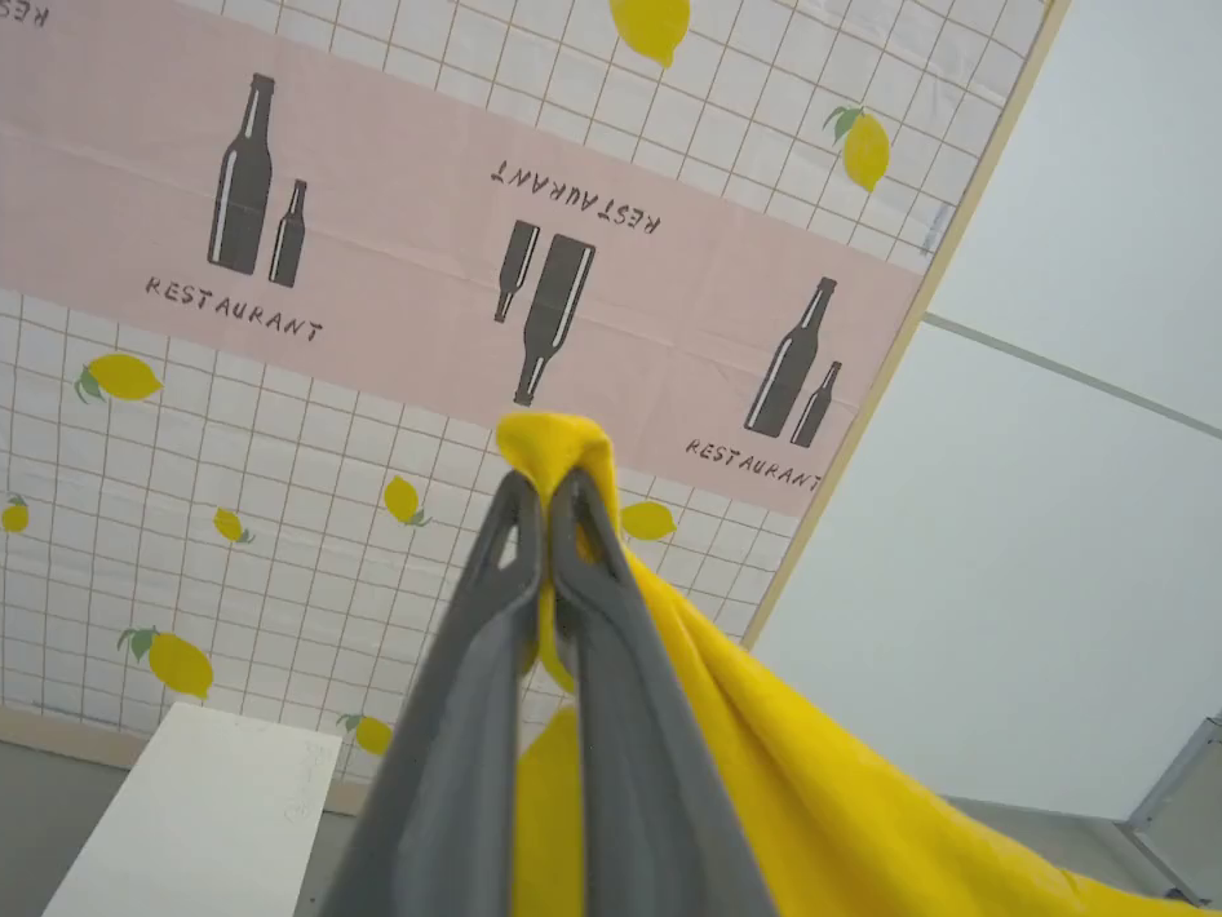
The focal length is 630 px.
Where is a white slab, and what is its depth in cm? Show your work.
Position in the image: (211, 813)
Opposite edges: (105, 815), (308, 859)
Size in pixels = √((308 − 105)² + (859 − 815)²) = 208 px
True size ≈ 22.2 cm
Distance = focal length × true size / size in pixels = 630 × 22.2 / 208 = 67.2 cm
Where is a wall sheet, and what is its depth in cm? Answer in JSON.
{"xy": [84, 324], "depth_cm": 63.1}
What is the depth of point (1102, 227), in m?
0.87
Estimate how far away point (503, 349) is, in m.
0.68
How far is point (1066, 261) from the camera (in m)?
0.88
